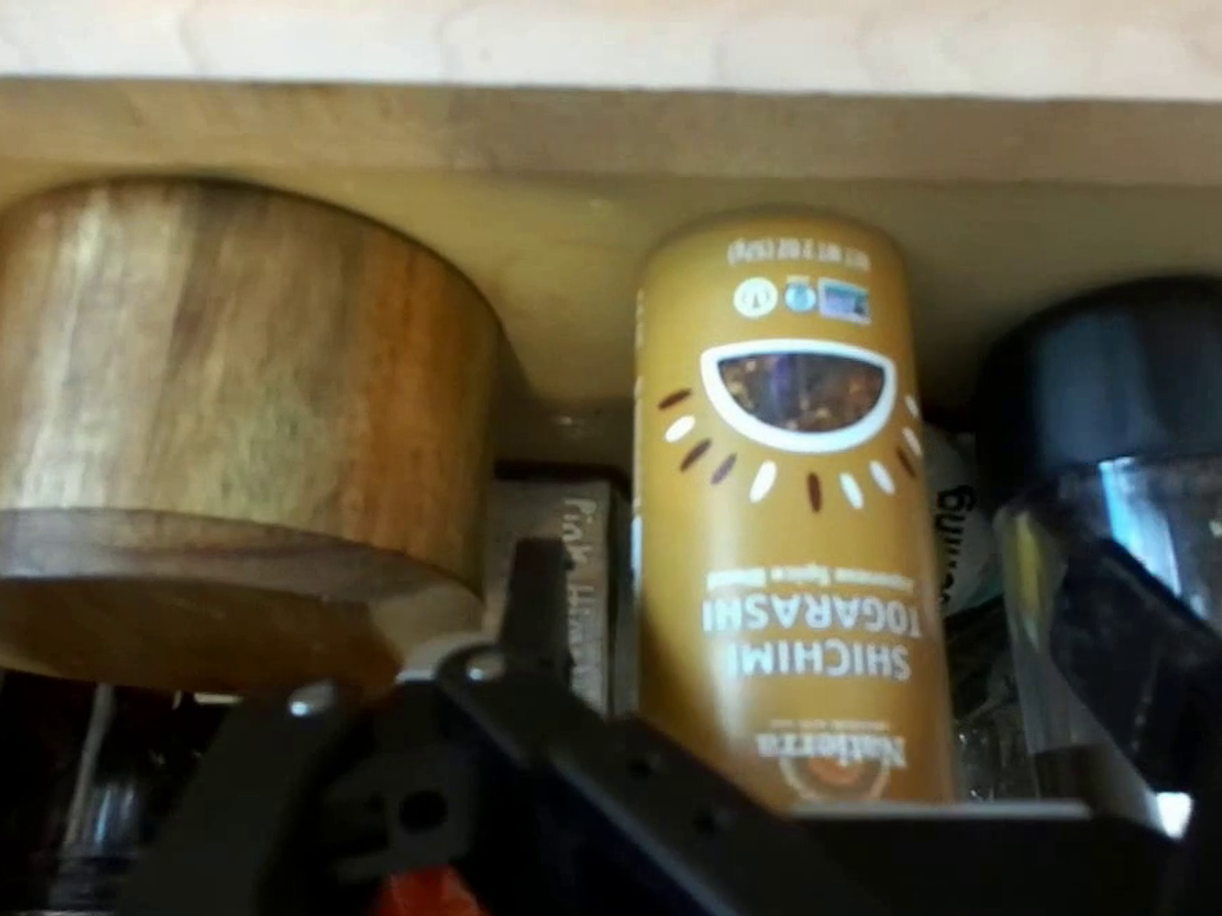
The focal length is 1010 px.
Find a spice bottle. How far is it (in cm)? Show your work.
Pixel: (782, 523)
Edges: (635, 524), (926, 499)
Size in the image = √((926 - 635)² + (524 - 499)²) = 292 px
Actual size ≈ 4.5 cm
Distance from the camera = focal length · actual size / size in the image = 1010 · 4.5 / 292 = 15.6 cm
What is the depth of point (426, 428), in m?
0.163
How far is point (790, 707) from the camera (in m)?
0.138
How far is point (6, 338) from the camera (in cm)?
15.0
